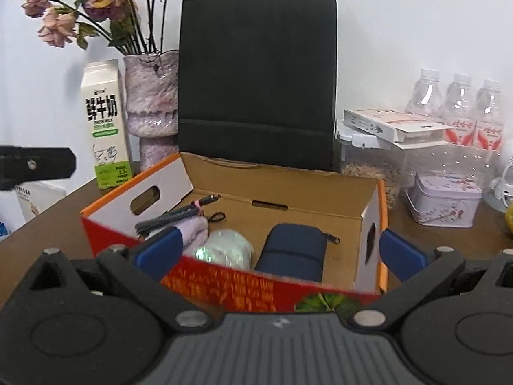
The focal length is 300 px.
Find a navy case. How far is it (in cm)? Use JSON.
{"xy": [294, 251], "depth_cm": 32.0}
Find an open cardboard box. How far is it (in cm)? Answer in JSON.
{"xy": [290, 191], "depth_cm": 45.2}
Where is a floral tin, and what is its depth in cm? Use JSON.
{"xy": [443, 201], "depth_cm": 39.8}
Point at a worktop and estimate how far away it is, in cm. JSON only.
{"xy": [36, 231], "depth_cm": 35.1}
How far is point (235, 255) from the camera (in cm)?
27.7
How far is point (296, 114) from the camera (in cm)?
43.1
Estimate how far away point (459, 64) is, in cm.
45.0
